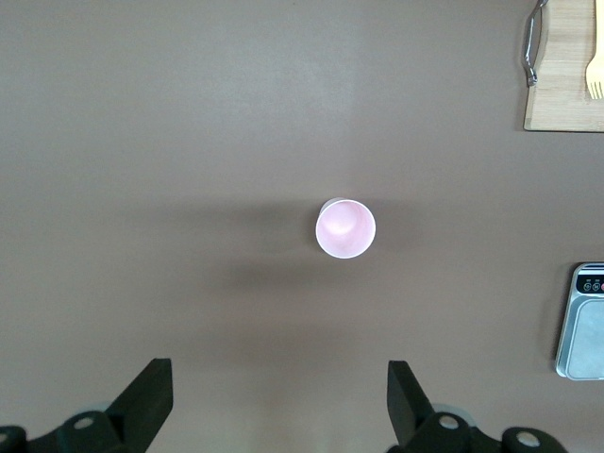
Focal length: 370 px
Operator: Quick one: depth of point 15,199, in cm? Just the number.
Robot: 50.6
Operator: Find the distance between the cup at 345,227 and the camera. Give it in cm. Just the number.
Robot: 53.8
Operator: Find the distance between point 547,374 and the camera. Give it in cm. Just the number.
Robot: 62.9
